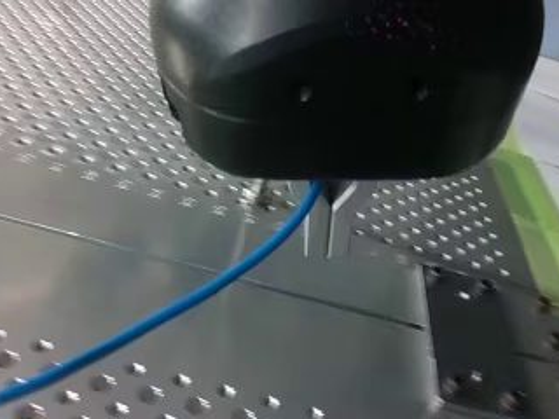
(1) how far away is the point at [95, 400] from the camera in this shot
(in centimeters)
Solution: Somewhere near 21.0cm.
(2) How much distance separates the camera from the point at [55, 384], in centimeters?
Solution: I'd estimate 21.1cm.
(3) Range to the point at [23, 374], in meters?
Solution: About 0.211m from the camera.
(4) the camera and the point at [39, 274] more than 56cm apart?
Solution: no
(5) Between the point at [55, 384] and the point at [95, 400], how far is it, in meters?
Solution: It comes to 0.017m.
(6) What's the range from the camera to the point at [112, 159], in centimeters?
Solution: Close to 34.2cm.
